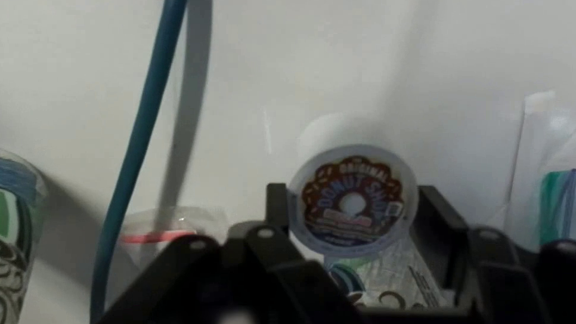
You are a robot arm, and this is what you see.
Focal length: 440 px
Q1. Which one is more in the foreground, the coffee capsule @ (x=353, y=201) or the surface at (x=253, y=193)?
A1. the coffee capsule @ (x=353, y=201)

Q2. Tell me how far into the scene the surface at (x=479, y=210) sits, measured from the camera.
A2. approximately 27.9 cm

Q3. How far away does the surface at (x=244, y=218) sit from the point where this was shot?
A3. approximately 26.6 cm

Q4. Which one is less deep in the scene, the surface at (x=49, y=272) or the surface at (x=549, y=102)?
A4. the surface at (x=549, y=102)

